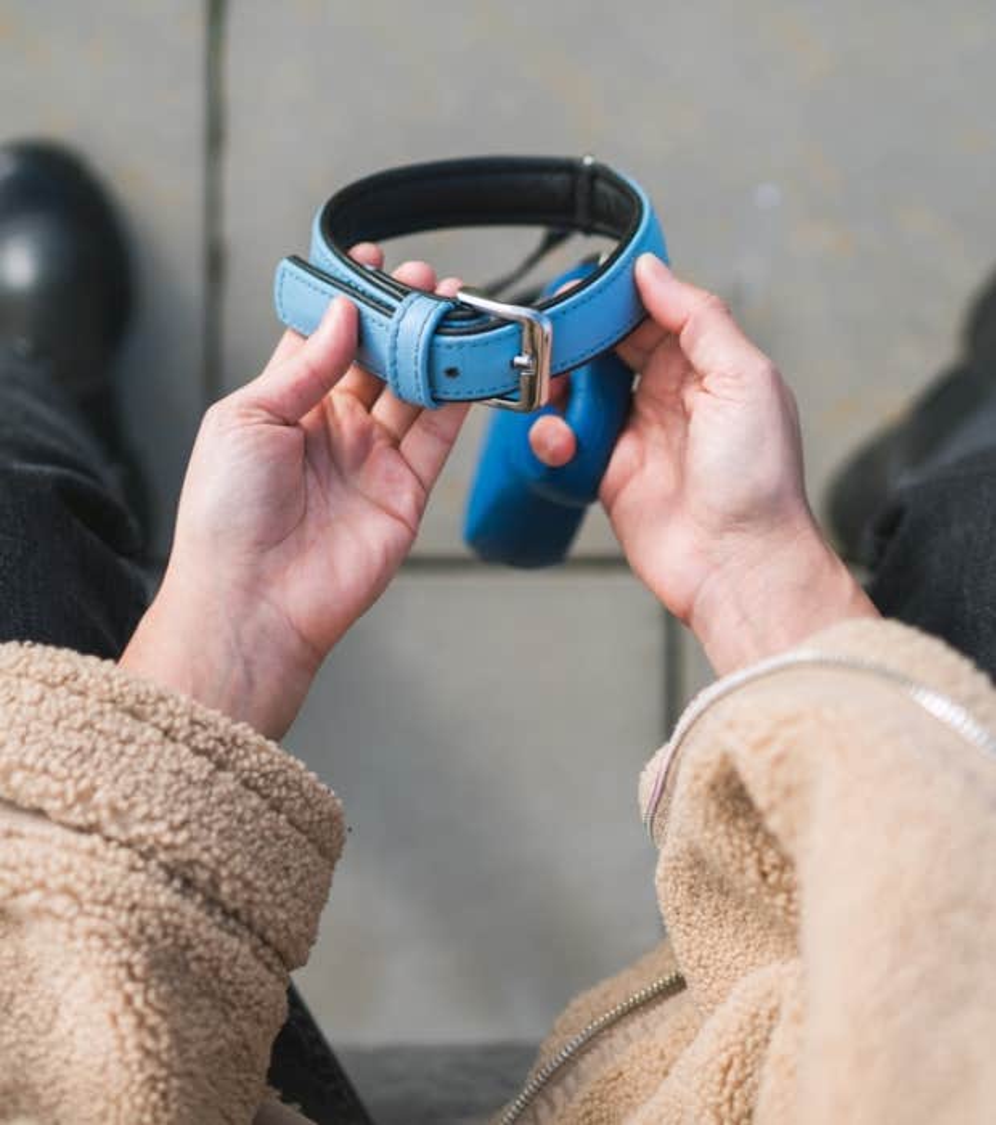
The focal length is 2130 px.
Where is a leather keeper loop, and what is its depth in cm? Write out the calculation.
Position in the image: (413, 347)
Edges: (408, 400), (420, 293)
Apparent size = √((420 − 408)² + (400 − 293)²) = 108 px
True size ≈ 3.5 cm
Distance = focal length × true size / apparent size = 2130 × 3.5 / 108 = 69.0 cm
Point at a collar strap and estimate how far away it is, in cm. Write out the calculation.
Position in the image: (474, 320)
Edges: (275, 301), (664, 253)
Apparent size = √((664 − 275)² + (301 − 253)²) = 392 px
True size ≈ 13.0 cm
Distance = focal length × true size / apparent size = 2130 × 13.0 / 392 = 70.6 cm
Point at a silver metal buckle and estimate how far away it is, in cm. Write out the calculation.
Position in the image: (529, 352)
Edges: (502, 301), (542, 405)
Apparent size = √((542 − 502)² + (405 − 301)²) = 111 px
True size ≈ 3.6 cm
Distance = focal length × true size / apparent size = 2130 × 3.6 / 111 = 69.1 cm
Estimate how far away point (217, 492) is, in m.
0.674
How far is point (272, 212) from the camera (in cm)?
101.7
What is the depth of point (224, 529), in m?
0.674
